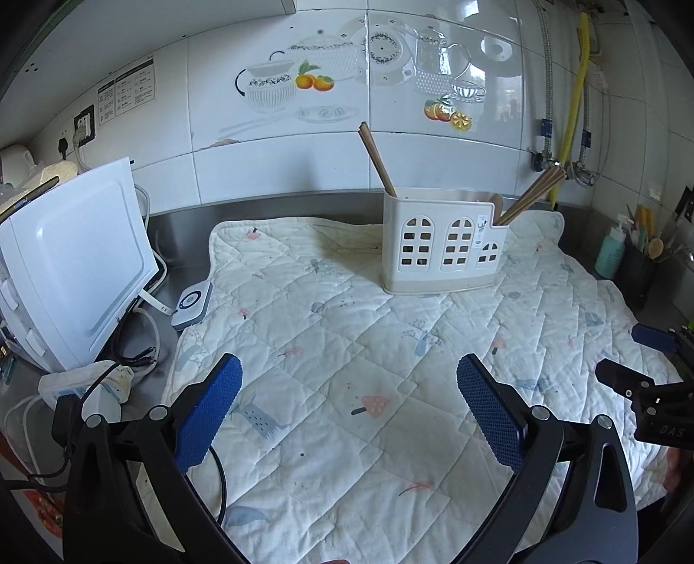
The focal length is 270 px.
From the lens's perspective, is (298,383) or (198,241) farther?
(198,241)

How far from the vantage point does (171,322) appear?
13.41 inches

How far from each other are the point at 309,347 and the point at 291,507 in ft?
0.59

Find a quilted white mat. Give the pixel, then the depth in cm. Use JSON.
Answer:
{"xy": [347, 369], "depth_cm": 27.2}

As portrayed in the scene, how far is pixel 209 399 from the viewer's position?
0.252 feet

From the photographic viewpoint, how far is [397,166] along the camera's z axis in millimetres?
457

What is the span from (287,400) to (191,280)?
34.3 cm

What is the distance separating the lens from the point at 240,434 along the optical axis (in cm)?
20.1

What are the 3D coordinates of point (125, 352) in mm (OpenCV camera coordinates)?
(-327, 105, 276)

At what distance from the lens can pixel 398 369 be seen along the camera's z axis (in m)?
0.27

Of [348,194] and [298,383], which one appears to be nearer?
[298,383]

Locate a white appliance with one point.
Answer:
(74, 265)

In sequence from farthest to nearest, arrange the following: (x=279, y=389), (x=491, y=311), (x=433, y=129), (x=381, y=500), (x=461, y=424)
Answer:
(x=433, y=129) > (x=491, y=311) > (x=279, y=389) > (x=461, y=424) > (x=381, y=500)

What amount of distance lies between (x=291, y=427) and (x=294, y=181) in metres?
0.40

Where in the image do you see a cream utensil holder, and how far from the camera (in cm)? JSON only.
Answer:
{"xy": [438, 243], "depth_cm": 34.7}

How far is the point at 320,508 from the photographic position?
0.15 m

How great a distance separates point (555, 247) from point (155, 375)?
83.9 centimetres

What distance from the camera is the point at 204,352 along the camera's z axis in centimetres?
28.3

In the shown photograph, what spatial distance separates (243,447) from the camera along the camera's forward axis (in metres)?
0.19

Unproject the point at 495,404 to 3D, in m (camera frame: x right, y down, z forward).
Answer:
(0.049, 0.042, 0.073)
